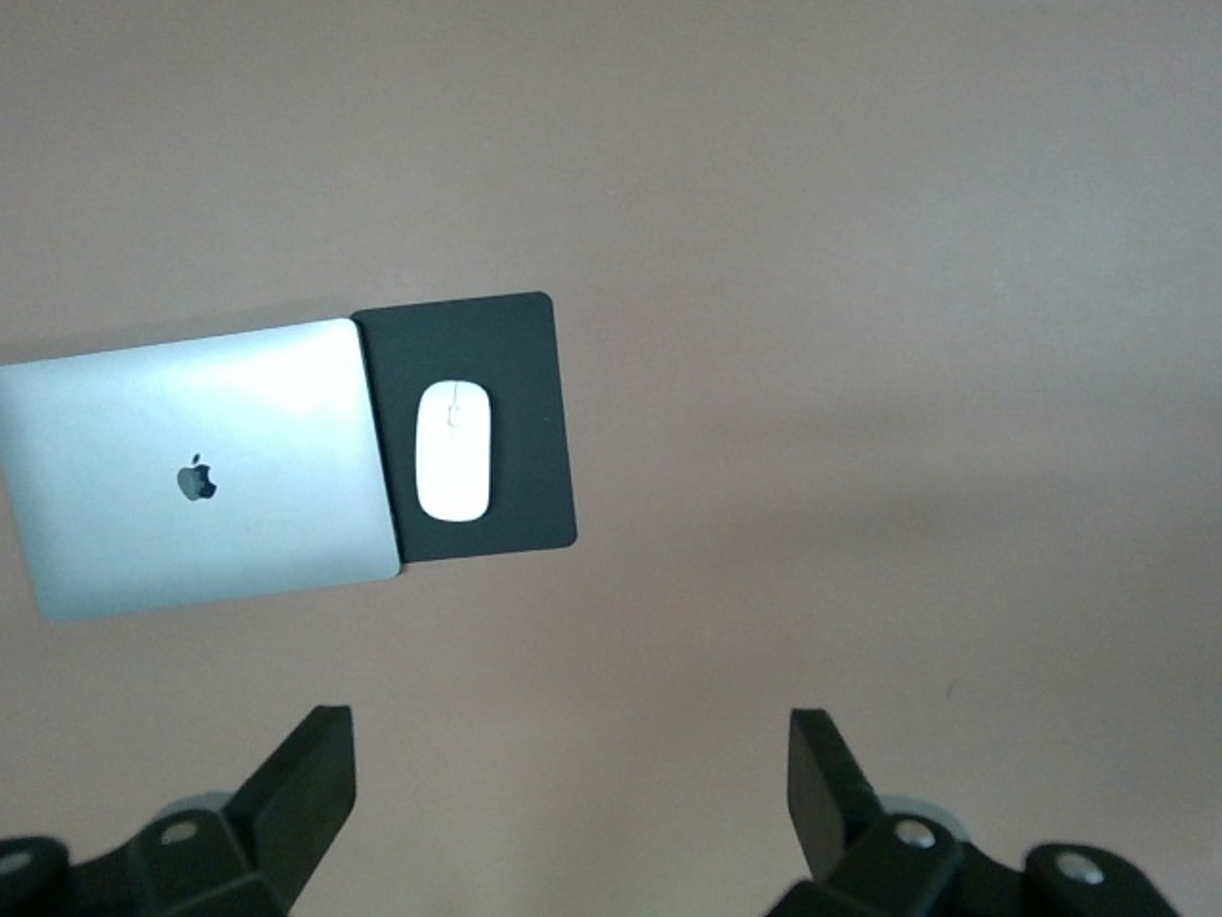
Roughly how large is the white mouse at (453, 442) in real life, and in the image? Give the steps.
Real span ≈ 11.1 cm
Edge pixels: (453, 381), (453, 520)
Span in the image = 520 − 381 = 139 px
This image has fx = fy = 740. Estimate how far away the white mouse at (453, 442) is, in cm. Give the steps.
Distance from the camera = focal length × real span ÷ span in the image = 740 × 11.1 ÷ 139 = 59.1 cm
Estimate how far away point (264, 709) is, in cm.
62.9
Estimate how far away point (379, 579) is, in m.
0.61
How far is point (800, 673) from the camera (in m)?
0.64
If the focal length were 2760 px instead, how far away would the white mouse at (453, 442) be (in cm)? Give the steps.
Distance from the camera = focal length × real span ÷ span in the image = 2760 × 11.1 ÷ 139 = 220.4 cm
